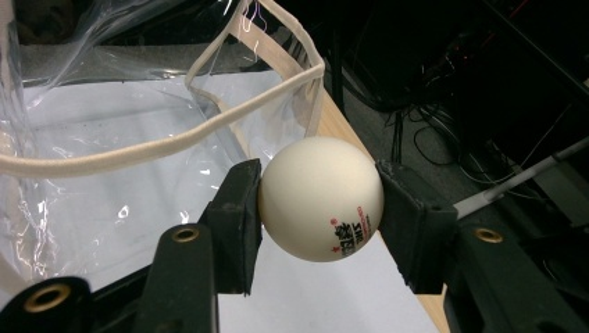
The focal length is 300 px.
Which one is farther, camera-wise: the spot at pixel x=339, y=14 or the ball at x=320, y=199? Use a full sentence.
Seen from the camera, of the spot at pixel x=339, y=14 and the ball at x=320, y=199 the further one is the spot at pixel x=339, y=14.

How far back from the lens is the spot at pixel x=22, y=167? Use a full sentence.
As far as I can tell, the spot at pixel x=22, y=167 is 0.111 meters from the camera.

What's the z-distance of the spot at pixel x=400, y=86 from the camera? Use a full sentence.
The spot at pixel x=400, y=86 lies at roughly 1.540 meters from the camera.

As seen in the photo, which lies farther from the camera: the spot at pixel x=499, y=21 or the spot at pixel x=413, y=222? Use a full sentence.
Between the spot at pixel x=499, y=21 and the spot at pixel x=413, y=222, the more distant from the lens is the spot at pixel x=499, y=21.

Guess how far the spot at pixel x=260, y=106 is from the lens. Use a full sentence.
The z-distance from the camera to the spot at pixel x=260, y=106 is 0.185 meters.

